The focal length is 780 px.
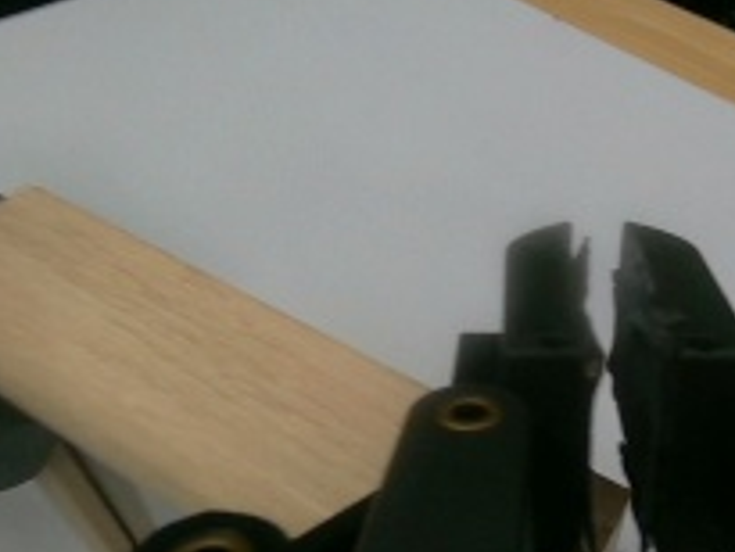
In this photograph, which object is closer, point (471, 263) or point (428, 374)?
point (428, 374)

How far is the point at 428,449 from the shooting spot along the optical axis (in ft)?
0.21

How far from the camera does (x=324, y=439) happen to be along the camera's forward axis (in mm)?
110

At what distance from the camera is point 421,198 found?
0.33 m

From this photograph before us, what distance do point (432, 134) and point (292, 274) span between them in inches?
3.97

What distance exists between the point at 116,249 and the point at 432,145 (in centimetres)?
22.8

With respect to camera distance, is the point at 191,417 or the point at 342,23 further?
the point at 342,23

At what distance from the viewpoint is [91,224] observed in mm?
146

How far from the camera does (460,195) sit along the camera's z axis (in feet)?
1.06

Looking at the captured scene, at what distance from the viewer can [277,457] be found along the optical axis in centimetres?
10.9

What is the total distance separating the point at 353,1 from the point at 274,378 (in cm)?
37.2

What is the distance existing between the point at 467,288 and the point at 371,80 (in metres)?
0.15

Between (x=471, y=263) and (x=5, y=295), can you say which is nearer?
(x=5, y=295)

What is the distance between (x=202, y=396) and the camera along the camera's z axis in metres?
0.12

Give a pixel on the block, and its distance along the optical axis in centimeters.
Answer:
(170, 367), 12.2 centimeters

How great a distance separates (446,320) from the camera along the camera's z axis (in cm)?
27.8

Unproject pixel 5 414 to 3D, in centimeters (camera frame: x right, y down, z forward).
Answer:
(-5.7, 2.2, 14.0)

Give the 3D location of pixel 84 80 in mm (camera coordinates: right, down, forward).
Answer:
(-135, -96, 410)
